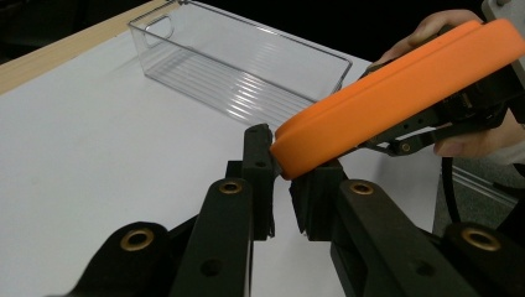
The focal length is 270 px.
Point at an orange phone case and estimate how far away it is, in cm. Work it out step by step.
Pixel: (452, 61)
Opposite edges: (381, 68), (407, 116)
Span in the image = sqrt((407 - 381)**2 + (116 - 68)**2) = 55 px
Physical span ~ 1.8 cm
Depth = focal length * physical span / span in the image = 270 * 1.8 / 55 = 8.8 cm
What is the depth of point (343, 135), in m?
0.087
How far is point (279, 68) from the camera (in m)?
0.415
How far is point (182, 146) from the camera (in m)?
0.304
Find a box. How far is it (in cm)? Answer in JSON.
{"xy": [242, 52], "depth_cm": 42.9}
